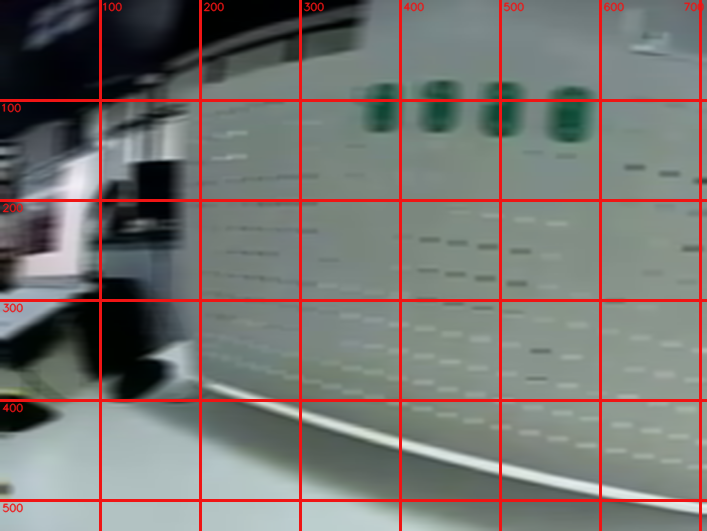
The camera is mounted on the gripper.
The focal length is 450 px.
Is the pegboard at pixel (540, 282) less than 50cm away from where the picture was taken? Yes
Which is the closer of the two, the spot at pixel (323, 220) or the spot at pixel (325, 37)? The spot at pixel (323, 220) is closest.
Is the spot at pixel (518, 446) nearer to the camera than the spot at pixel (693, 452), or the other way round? The spot at pixel (693, 452) is nearer the lens.
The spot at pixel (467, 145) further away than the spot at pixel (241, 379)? No
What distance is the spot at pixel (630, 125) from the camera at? 27.5cm or so.
